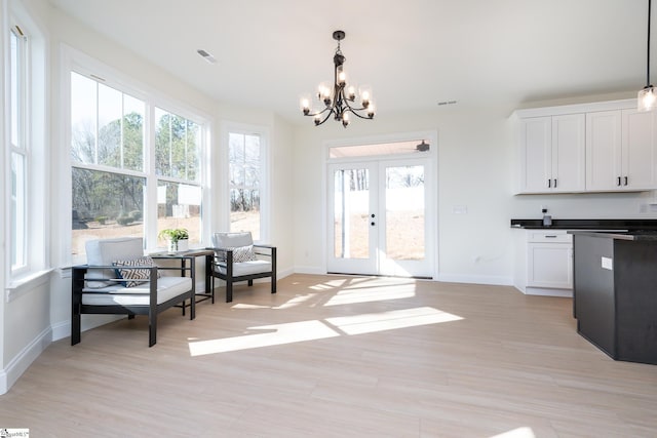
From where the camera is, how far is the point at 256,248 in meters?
5.10

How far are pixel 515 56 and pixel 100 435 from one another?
4630 millimetres

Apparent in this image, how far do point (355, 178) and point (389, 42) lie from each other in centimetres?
277

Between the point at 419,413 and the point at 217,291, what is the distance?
11.6ft

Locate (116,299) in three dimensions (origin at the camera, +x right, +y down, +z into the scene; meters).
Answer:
(-1.79, 0.68, 2.65)

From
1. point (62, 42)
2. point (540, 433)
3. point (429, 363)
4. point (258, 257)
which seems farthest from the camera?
point (258, 257)

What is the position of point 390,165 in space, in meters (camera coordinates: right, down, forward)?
(1.09, -0.93, 5.50)

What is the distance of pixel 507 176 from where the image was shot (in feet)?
16.0

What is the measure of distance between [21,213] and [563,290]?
5.92 metres

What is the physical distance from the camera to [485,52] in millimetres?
3336

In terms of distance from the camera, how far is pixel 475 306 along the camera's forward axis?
3.75m

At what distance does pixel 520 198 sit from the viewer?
482cm

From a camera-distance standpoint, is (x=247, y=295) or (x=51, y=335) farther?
(x=247, y=295)

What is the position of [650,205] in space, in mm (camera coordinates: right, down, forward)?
(4433, -184, 4324)

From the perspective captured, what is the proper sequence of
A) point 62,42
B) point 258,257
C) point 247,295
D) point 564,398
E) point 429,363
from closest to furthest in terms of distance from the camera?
point 564,398
point 429,363
point 62,42
point 247,295
point 258,257

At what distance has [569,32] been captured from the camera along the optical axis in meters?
2.93

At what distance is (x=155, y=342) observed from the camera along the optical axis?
263 centimetres

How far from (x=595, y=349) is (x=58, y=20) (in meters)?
5.31

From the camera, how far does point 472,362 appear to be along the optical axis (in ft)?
7.55

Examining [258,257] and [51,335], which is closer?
[51,335]

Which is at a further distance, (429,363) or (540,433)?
(429,363)

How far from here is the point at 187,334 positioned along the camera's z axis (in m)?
2.85

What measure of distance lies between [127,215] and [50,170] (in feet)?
2.92
